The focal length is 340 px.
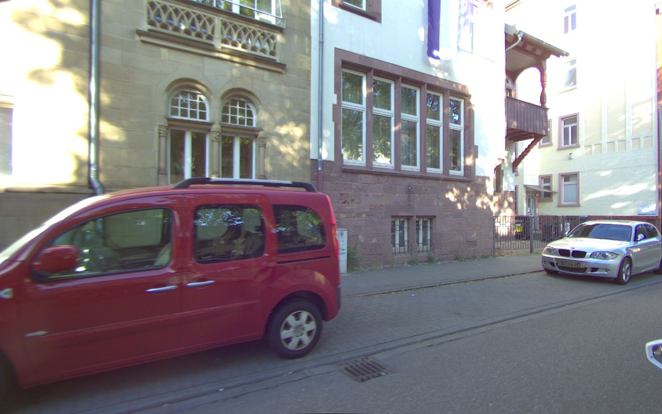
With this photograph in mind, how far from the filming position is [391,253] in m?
9.14

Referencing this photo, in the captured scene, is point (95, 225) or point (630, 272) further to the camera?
point (630, 272)

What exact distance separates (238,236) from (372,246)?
16.5ft

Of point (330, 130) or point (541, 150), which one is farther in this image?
point (541, 150)

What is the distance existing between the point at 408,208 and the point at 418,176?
0.95 m

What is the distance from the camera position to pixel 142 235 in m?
2.97

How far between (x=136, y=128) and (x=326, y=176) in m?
4.00

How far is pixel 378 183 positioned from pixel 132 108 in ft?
18.7

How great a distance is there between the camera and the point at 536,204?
26.1 m

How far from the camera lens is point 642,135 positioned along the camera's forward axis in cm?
2064

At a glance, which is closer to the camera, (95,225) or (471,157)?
(95,225)

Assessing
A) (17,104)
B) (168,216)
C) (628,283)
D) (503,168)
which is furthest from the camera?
(503,168)

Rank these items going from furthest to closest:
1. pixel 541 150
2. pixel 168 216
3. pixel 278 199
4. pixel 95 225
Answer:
pixel 541 150
pixel 278 199
pixel 168 216
pixel 95 225

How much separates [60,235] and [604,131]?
28484 mm

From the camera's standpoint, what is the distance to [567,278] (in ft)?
26.9

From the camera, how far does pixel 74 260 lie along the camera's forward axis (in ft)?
8.99

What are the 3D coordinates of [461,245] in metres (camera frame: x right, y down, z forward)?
(4.01, 1.09, 10.64)

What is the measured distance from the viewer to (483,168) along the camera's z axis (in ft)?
36.9

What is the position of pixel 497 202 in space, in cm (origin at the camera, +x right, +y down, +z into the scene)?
(837, -35, 1731)

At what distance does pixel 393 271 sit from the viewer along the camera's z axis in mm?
8366

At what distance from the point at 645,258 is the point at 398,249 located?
6198 millimetres

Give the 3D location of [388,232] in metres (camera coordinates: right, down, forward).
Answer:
(1.47, 0.59, 9.17)

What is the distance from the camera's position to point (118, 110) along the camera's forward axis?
6.09 m
